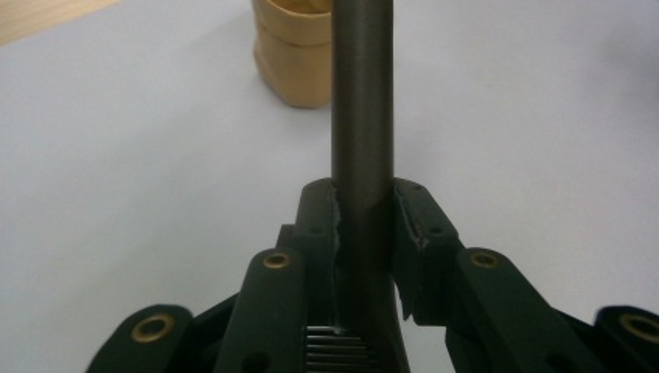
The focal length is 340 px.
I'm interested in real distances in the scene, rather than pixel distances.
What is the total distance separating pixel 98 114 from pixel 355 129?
0.22 meters

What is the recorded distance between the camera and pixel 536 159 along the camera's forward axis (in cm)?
25.7

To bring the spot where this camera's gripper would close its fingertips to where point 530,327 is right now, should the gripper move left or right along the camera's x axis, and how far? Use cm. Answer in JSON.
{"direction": "right", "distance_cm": 2.2}

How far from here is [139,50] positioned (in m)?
0.26

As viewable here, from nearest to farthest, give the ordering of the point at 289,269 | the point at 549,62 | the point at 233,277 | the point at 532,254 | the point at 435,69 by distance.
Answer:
1. the point at 289,269
2. the point at 233,277
3. the point at 532,254
4. the point at 435,69
5. the point at 549,62

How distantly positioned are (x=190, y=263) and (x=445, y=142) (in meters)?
0.19

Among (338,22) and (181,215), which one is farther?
(181,215)

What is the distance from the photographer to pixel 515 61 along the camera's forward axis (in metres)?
0.31

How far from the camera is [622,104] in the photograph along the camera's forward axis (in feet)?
0.98

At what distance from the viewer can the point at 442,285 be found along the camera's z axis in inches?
2.93

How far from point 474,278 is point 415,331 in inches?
5.44

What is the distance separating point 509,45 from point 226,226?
0.30m

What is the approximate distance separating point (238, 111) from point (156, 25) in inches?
4.37

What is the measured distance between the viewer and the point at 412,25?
314mm

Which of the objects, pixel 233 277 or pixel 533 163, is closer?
pixel 233 277

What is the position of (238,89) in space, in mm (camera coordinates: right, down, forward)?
(-68, -72, 250)

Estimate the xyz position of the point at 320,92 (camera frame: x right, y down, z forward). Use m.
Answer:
(-0.006, -0.065, 0.232)

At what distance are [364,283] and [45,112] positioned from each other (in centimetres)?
24.8

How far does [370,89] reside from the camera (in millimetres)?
80

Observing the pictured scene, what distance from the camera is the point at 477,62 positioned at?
301mm

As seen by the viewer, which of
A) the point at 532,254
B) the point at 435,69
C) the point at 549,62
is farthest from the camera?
the point at 549,62

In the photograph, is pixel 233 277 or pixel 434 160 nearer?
pixel 233 277

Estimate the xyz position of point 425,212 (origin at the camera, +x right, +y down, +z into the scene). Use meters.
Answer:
(0.022, 0.006, 0.079)

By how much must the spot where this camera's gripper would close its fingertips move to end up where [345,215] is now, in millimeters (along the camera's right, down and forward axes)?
(-6, -1, -31)

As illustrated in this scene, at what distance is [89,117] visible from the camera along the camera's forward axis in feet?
0.73

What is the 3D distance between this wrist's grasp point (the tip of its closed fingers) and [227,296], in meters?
0.11

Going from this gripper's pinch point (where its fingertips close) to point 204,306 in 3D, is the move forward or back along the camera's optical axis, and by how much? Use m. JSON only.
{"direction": "forward", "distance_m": 0.064}
